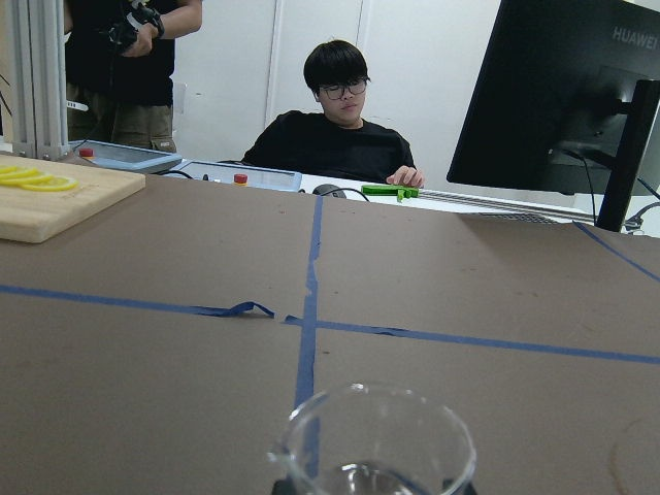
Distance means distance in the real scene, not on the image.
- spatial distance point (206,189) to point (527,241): 441 millimetres
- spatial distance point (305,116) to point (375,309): 1330 millimetres
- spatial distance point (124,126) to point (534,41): 1364 millimetres
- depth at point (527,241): 632 millimetres
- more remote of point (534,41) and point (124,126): point (124,126)
